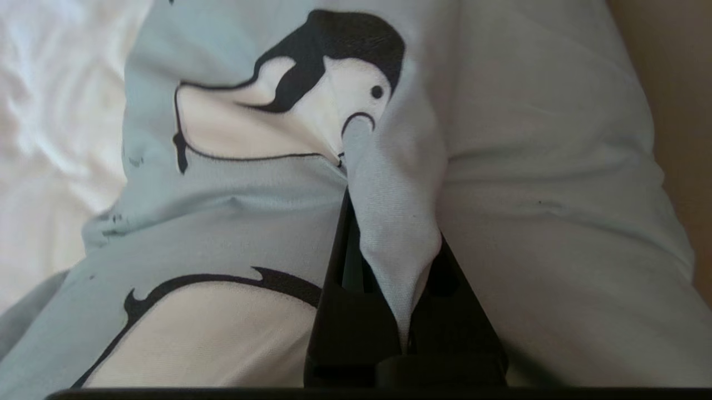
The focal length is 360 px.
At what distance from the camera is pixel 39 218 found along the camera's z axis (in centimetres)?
29.8

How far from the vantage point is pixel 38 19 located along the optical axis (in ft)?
1.32

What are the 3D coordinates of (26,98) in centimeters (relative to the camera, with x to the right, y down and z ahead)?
(-33.1, -10.4, 35.6)

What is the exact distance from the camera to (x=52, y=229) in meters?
0.29

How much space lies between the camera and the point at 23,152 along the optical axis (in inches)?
12.91

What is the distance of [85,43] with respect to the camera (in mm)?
384

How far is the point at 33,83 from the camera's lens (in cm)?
36.5

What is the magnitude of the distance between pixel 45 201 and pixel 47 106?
111 mm

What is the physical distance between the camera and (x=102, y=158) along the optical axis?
319 millimetres

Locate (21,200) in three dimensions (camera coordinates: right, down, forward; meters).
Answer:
(-0.289, -0.001, 0.306)

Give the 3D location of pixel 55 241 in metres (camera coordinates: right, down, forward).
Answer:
(-0.243, 0.032, 0.287)

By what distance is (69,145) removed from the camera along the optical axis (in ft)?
1.08

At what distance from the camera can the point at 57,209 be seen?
30.0 centimetres

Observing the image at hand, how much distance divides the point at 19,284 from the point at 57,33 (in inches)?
11.31

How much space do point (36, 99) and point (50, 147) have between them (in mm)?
69
